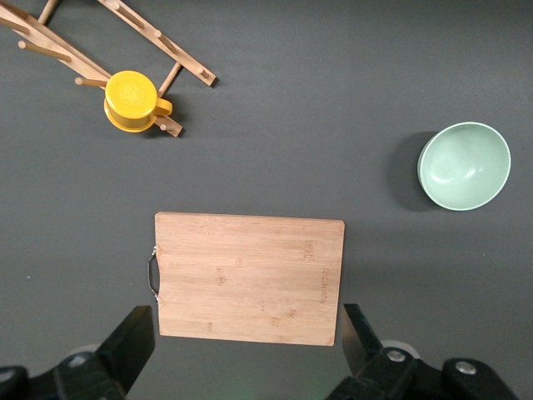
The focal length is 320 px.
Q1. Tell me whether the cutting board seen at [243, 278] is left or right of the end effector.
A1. left

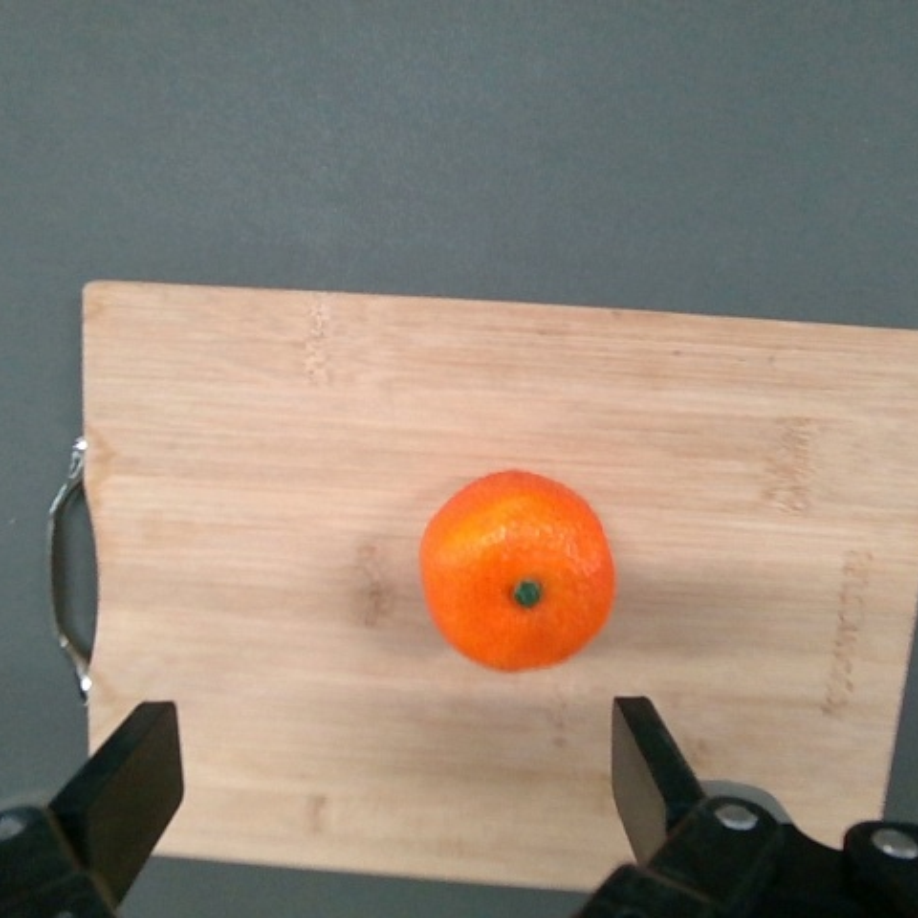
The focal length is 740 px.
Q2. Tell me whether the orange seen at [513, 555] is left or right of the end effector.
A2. right

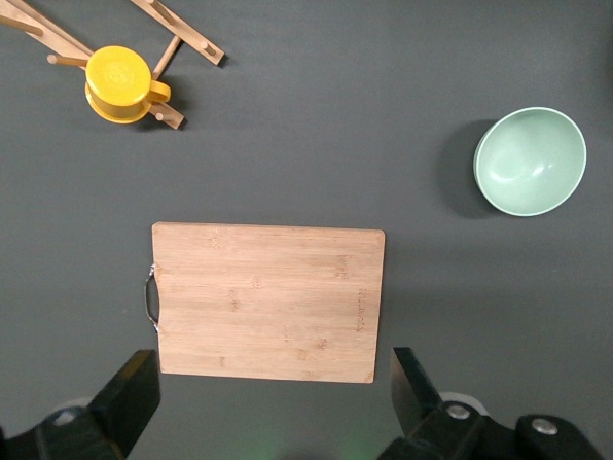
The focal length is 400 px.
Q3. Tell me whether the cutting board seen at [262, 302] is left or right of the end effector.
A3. left

